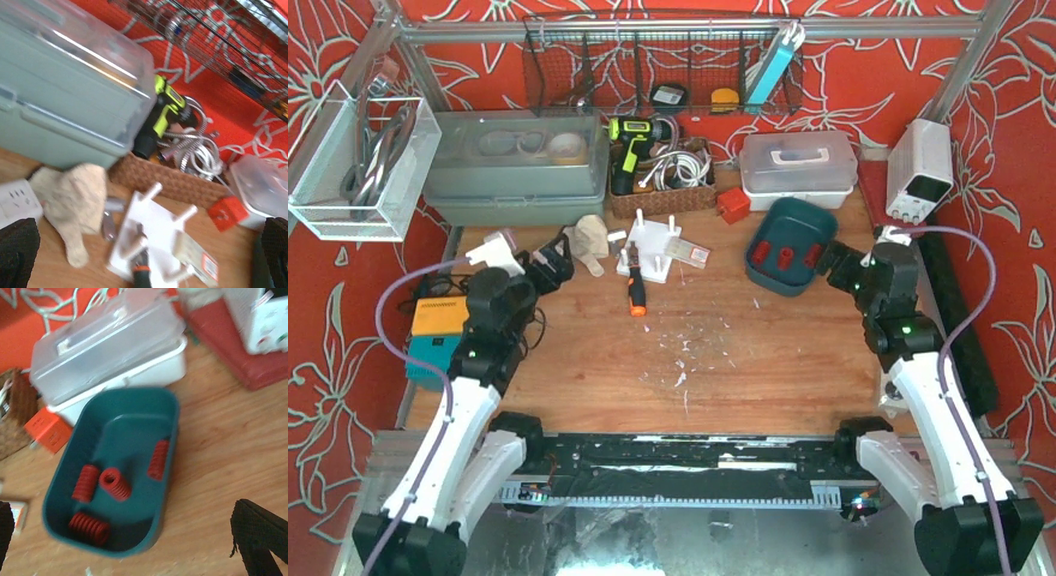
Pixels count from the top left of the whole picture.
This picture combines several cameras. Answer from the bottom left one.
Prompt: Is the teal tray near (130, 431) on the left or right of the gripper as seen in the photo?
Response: right

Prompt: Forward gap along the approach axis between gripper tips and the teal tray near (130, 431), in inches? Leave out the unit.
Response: 11.6

